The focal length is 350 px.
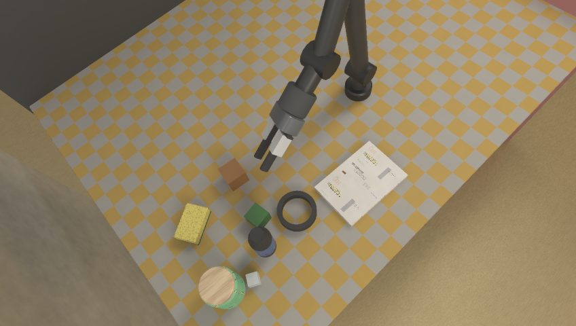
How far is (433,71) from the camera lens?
104.4cm

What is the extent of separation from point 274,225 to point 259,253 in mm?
95

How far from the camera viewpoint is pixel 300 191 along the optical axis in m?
0.903

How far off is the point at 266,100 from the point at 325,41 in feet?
1.284

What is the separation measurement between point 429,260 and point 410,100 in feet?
2.496

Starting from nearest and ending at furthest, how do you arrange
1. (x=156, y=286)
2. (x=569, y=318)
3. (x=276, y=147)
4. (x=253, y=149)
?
(x=276, y=147) < (x=156, y=286) < (x=253, y=149) < (x=569, y=318)

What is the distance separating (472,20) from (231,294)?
1065 mm

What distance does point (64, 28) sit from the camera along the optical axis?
3.487 feet

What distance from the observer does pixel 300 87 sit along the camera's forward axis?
2.474ft

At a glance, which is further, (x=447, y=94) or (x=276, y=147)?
(x=447, y=94)

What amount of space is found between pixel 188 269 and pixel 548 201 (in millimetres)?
1490

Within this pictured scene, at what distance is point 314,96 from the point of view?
0.773 meters

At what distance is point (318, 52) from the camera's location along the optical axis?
2.354ft

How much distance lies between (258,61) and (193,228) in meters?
0.562

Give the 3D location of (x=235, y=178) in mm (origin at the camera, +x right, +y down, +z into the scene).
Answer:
(-134, 41, 904)

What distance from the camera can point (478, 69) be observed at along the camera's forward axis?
1.031 m

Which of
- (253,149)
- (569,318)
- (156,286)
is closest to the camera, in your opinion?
(156,286)

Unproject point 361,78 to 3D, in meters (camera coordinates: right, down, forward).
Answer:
(0.192, -0.222, 0.933)

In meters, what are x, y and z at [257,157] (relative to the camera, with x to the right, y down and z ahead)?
(-0.075, -0.014, 0.859)

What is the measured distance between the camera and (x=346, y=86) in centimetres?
101.1

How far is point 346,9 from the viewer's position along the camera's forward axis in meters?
0.660

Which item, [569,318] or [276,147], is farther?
[569,318]

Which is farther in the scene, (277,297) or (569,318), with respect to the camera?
(569,318)
